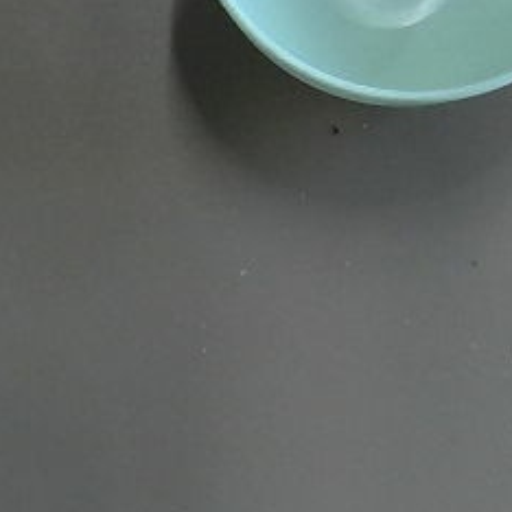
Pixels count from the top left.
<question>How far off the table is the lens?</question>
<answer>347 millimeters</answer>
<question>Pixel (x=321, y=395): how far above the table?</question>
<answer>0 millimeters</answer>
